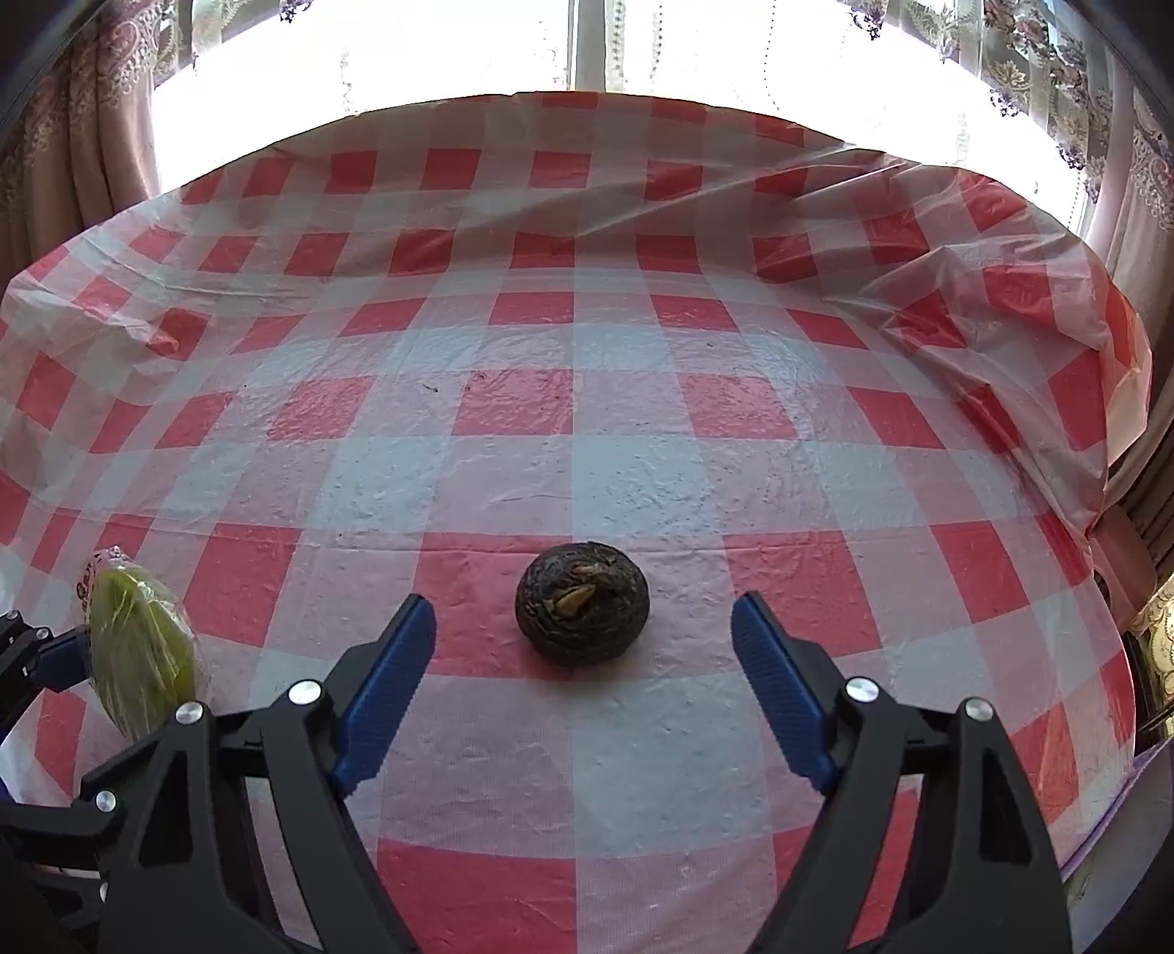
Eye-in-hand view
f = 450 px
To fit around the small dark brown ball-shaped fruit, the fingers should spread four centimetres.
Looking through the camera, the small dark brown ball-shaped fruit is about twelve centimetres away.
